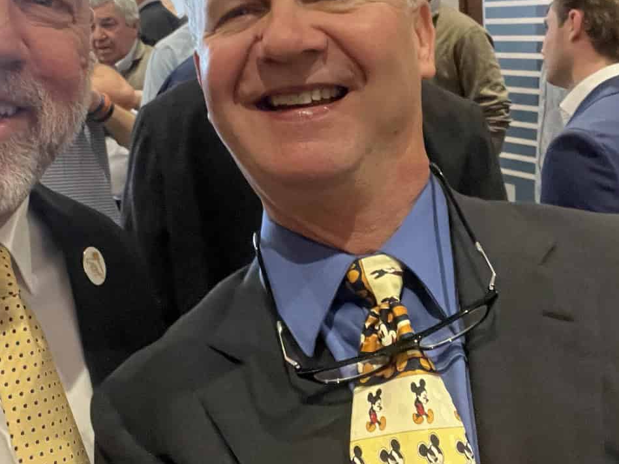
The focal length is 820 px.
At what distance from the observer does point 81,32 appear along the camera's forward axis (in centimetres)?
117

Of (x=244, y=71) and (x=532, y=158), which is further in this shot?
(x=532, y=158)

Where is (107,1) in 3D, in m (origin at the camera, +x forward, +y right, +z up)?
(3.64, -0.93, 1.05)

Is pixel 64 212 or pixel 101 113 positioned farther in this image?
pixel 101 113

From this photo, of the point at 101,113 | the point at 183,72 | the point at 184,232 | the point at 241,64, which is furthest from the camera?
the point at 101,113

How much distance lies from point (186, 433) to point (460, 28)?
272cm

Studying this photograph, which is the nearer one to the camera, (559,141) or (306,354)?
(306,354)

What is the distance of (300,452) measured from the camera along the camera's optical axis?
947mm

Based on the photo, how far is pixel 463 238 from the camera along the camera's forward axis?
1.07m

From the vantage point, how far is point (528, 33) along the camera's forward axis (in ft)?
13.2

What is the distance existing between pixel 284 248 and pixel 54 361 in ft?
1.24

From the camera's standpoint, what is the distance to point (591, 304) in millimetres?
1006

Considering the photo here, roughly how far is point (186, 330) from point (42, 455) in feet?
0.77

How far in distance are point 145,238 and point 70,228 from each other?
1.86 feet

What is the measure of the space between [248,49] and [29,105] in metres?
0.32

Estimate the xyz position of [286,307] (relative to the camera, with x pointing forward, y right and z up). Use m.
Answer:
(1.03, -0.03, -0.09)

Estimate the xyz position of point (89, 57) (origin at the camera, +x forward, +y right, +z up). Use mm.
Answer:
(1228, -338, 269)

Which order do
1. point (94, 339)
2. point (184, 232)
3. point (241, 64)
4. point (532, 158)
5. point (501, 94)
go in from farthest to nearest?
1. point (532, 158)
2. point (501, 94)
3. point (184, 232)
4. point (94, 339)
5. point (241, 64)

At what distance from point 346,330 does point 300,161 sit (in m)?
0.22

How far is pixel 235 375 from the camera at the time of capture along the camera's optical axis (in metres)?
0.99

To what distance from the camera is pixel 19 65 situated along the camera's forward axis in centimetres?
106

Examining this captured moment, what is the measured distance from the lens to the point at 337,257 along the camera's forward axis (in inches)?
40.7

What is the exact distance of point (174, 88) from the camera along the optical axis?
1.85 meters
